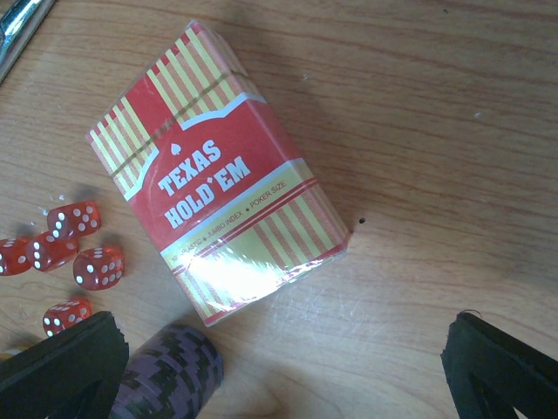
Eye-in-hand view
Question: How far should I advance the hand so its fingertips are level with the red die at <14, 264>? Tell me briefly.
Answer: 2.8 inches or so.

Question: How far apart are the jaw tips and the dice at <98, 266>? Tell me briefly.
Answer: 4.0 inches.

Question: Relative to the hand, does the red die at <14, 264> fall on the left or right? Tell me briefly.
Answer: For the red die at <14, 264>, it's left.

